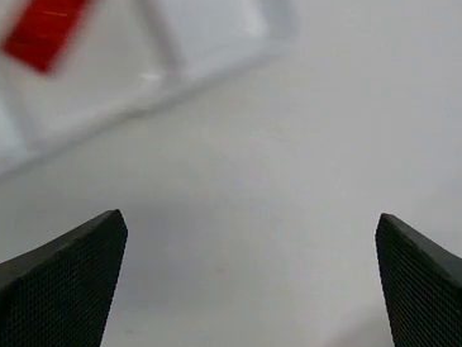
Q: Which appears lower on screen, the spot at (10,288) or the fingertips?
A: the spot at (10,288)
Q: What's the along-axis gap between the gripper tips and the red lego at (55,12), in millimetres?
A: 160mm
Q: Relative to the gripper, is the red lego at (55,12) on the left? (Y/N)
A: Y
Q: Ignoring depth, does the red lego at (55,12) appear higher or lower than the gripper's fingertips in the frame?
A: higher
